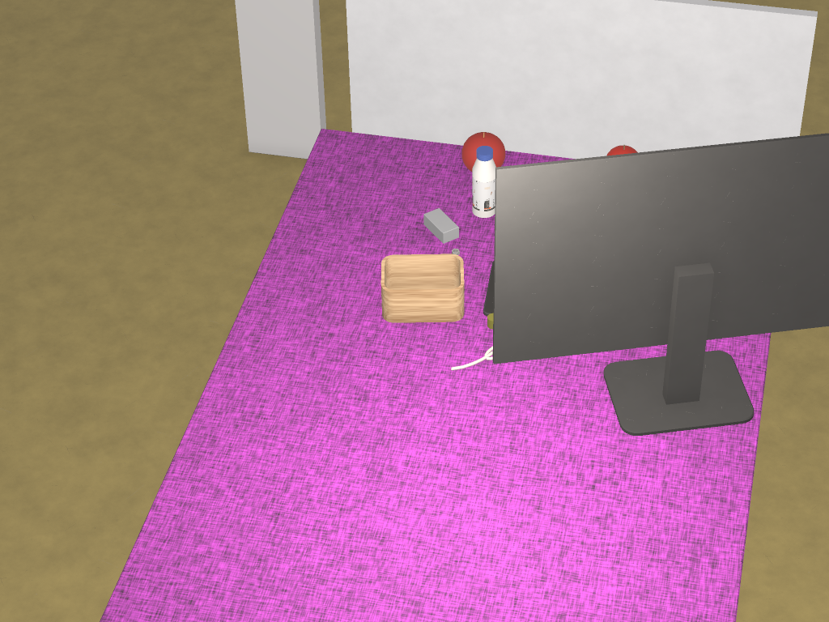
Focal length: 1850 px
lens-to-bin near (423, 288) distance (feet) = 11
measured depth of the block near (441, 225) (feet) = 11
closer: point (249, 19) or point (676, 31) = point (676, 31)
